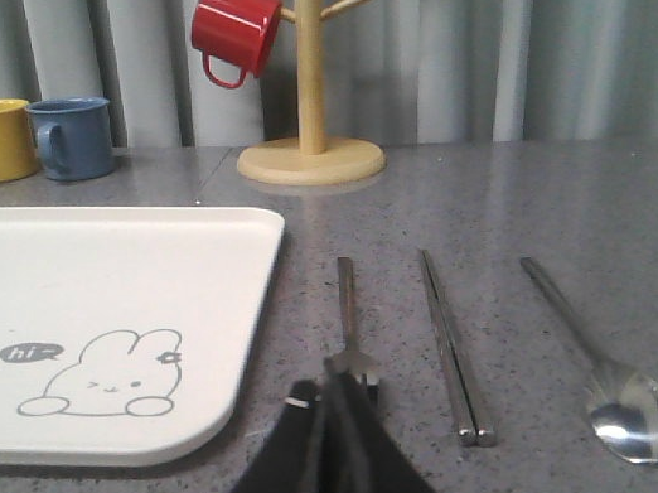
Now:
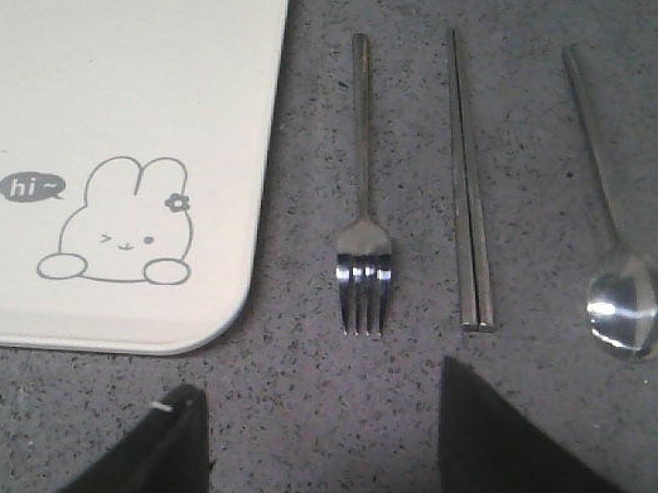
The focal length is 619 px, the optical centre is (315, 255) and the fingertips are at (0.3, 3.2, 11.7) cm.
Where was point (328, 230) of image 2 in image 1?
[316, 373]
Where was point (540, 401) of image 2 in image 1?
out of view
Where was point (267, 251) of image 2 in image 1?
[254, 391]
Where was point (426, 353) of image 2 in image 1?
[425, 466]
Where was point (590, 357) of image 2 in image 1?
[605, 464]
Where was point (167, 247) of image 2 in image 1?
[153, 389]
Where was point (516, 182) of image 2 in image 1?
[496, 337]
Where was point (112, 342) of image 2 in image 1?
[80, 461]
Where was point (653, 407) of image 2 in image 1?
out of view
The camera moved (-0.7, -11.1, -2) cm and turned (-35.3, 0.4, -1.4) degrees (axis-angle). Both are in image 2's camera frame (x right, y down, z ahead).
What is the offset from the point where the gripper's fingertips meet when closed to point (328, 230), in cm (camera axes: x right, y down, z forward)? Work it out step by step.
Same point in image 1: (316, 373)
Lens distortion: small
With the camera's turn undone = (316, 373) rotated by (35.3, -0.4, 1.4) degrees = (313, -27)
Disparity in y = -27 − 230 = -257 px
Pixels from centre = -27 − 255 = -282 px
Depth = (focal length × move down − pixels from centre × move ahead) ÷ disparity = (619 × (-11.1) − (-282) × (-2)) ÷ (-257) = (-6870.9 − 564) ÷ (-257) = -7434.9 ÷ (-257) = 28.9 cm
Right of the camera = (x − centre x) × depth ÷ focal length = (328 − 315) × 28.9 ÷ 619 = 0.6 cm
Down from the camera = (y − centre y) × depth ÷ focal length = (230 − 255) × 28.9 ÷ 619 = -1.2 cm
From the fingertips = (right, down, depth) − fingertips = (0.6, -1.2, 28.9) − (0.3, 3.2, 11.7) = (0.3, -4.4, 17.2) cm
Between the fingers? no
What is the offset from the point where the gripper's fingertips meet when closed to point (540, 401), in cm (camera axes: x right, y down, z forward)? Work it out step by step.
Same point in image 1: out of view, so can't triangulate
Estimated depth ≈ 24.7 cm
Right of the camera = (x − centre x) × depth ÷ focal length = (540 − 315) × 24.7 ÷ 619 = 9.0 cm
Down from the camera = (y − centre y) × depth ÷ focal length = (401 − 255) × 24.7 ÷ 619 = 5.8 cm
From the fingertips = (right, down, depth) − fingertips = (9.0, 5.8, 24.7) − (0.3, 3.2, 11.7) = (8.7, 2.6, 13.0) cm
Between the fingers? no
